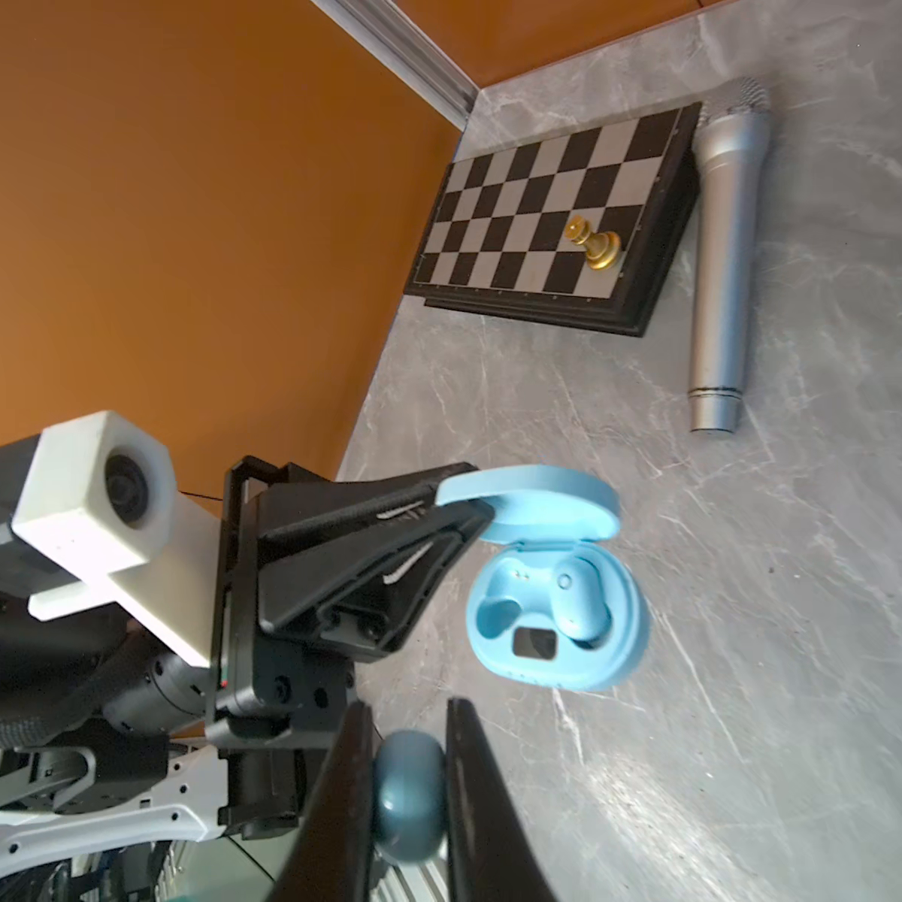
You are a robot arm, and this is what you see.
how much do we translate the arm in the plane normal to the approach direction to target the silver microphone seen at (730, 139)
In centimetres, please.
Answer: right: 22 centimetres, up: 10 centimetres
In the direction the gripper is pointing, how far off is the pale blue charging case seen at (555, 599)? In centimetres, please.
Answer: about 5 centimetres
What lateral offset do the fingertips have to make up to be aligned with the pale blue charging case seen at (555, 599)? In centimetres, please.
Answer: right: 4 centimetres
